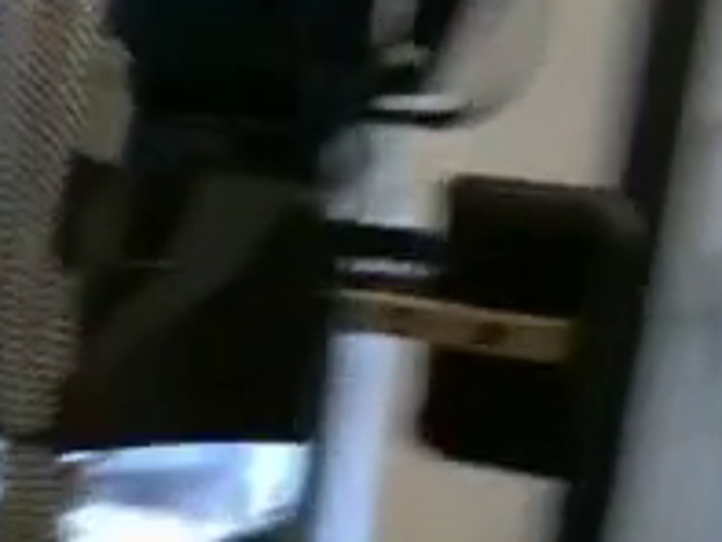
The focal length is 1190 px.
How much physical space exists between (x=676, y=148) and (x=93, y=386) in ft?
1.556

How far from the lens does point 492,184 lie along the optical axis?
0.270 m

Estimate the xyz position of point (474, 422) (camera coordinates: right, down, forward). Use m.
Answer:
(0.024, 0.035, 0.281)

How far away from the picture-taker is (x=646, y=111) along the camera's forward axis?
64.4 centimetres

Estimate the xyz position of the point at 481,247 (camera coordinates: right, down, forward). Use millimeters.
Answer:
(24, -4, 270)

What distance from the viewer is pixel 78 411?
0.717 ft

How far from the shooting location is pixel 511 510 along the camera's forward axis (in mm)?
3473

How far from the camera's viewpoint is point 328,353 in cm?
27.5

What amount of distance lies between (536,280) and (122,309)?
8.8 centimetres

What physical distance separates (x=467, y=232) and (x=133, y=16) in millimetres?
95

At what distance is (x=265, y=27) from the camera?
28.8 centimetres

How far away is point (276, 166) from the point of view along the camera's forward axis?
0.303 metres

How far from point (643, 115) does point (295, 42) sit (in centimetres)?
38.6

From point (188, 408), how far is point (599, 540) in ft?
1.462

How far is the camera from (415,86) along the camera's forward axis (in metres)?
0.348

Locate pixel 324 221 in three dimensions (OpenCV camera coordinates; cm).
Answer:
(-0.9, -1.0, 26.6)

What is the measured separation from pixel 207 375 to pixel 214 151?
74mm

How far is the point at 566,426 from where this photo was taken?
0.904ft
